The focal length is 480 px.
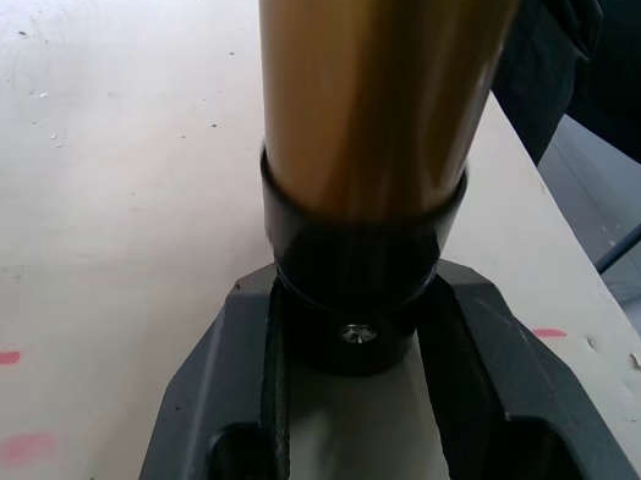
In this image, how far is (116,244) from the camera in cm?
10.5

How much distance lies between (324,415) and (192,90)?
102 millimetres

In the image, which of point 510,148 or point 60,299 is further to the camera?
point 510,148

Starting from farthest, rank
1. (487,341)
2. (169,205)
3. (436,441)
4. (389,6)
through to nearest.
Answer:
1. (169,205)
2. (436,441)
3. (487,341)
4. (389,6)

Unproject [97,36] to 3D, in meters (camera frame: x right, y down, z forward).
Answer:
(-0.075, -0.068, 0.153)

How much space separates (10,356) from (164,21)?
4.89 inches

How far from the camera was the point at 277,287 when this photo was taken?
0.08 m

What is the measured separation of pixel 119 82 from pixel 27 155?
0.121 feet

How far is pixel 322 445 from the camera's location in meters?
0.09

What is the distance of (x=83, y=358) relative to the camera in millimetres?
88

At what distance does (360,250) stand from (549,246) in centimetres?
7.5

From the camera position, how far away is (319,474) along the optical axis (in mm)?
82

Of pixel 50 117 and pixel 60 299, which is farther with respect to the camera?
pixel 50 117

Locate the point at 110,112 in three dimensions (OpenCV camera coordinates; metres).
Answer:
(-0.060, -0.036, 0.131)

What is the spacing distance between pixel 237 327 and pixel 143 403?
29mm

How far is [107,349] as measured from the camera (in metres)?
0.09

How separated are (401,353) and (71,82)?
122mm

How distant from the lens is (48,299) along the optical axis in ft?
0.31

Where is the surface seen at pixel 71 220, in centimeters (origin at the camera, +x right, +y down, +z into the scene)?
(-5.8, -0.5, 10.8)

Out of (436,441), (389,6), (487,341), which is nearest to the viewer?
(389,6)

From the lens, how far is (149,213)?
111 millimetres

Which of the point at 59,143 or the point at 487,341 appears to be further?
the point at 59,143

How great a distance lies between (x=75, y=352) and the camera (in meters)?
0.09
